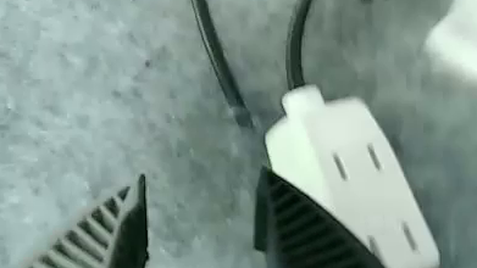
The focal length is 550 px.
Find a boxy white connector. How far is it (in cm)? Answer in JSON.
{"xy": [332, 150], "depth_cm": 14.5}
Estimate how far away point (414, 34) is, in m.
0.169
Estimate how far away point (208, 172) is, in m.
0.169
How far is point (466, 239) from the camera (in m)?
0.159
